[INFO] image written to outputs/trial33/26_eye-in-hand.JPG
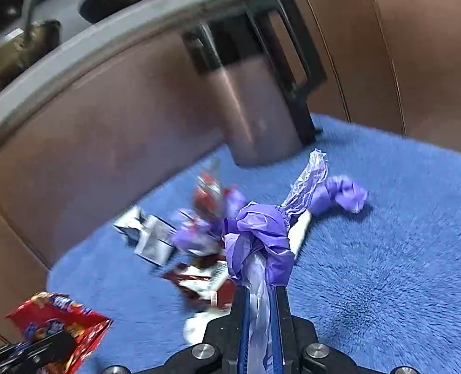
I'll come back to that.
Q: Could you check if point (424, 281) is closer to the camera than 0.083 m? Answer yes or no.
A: no
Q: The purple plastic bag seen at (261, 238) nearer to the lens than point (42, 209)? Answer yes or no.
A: yes
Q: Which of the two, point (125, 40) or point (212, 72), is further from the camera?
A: point (125, 40)
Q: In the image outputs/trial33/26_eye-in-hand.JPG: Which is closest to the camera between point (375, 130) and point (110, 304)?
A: point (110, 304)
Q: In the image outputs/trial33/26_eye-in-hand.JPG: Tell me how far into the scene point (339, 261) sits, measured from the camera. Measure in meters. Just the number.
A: 0.232
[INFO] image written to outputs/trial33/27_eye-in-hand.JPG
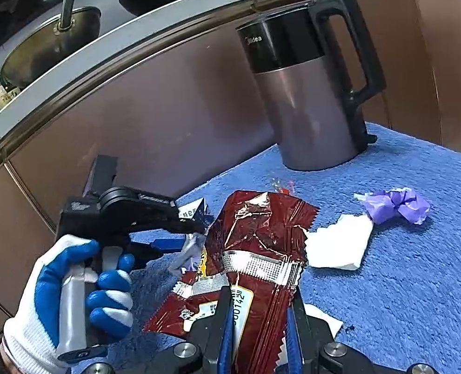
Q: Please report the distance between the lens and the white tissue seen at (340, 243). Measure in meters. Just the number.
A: 0.256
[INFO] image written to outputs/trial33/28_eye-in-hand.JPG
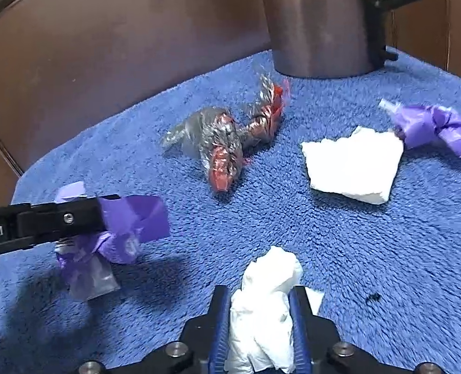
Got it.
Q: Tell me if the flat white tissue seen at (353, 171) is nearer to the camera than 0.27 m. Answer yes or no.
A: yes
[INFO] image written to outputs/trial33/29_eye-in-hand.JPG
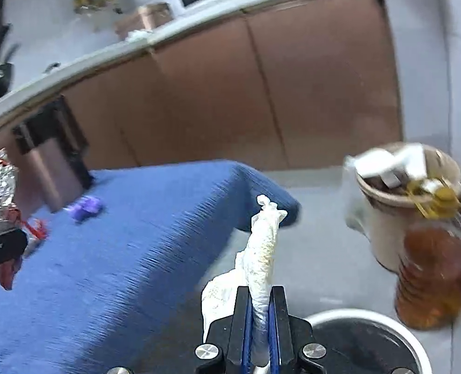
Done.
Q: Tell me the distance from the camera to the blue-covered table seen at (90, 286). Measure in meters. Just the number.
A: 0.301
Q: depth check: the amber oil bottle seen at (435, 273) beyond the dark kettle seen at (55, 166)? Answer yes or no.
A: no
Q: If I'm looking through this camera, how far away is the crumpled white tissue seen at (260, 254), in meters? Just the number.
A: 0.130
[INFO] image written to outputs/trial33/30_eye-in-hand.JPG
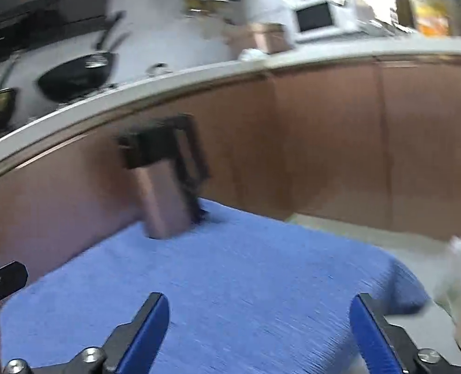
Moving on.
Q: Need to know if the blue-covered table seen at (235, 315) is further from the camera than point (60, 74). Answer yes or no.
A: no
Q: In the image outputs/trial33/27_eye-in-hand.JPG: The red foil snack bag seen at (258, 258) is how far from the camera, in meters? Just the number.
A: 0.128
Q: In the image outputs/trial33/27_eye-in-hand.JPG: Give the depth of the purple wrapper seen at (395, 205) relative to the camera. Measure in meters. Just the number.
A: 0.248
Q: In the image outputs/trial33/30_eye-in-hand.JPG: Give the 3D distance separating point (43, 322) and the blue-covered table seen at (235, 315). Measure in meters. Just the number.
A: 0.377
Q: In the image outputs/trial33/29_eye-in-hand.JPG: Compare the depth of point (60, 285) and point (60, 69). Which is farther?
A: point (60, 69)
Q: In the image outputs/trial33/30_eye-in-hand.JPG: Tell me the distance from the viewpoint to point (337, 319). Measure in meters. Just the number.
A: 0.288
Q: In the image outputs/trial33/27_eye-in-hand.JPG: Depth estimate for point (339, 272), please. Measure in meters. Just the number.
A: 0.244
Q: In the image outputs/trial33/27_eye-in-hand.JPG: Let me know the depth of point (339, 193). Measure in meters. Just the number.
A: 0.343
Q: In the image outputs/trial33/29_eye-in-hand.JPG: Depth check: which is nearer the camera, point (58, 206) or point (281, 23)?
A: point (58, 206)
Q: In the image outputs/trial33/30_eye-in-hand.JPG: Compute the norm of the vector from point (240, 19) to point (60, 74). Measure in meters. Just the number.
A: 1.274
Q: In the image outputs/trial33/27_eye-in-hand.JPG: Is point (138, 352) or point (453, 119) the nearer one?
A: point (138, 352)
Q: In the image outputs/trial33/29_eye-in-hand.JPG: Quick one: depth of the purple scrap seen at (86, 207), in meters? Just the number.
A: 0.478
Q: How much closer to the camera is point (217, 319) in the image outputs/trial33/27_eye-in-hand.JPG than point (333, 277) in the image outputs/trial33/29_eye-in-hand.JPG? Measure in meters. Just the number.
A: 0.648
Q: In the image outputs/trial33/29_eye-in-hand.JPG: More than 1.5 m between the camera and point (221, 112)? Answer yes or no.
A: no
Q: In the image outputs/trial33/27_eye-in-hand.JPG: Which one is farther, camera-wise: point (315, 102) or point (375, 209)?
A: point (315, 102)
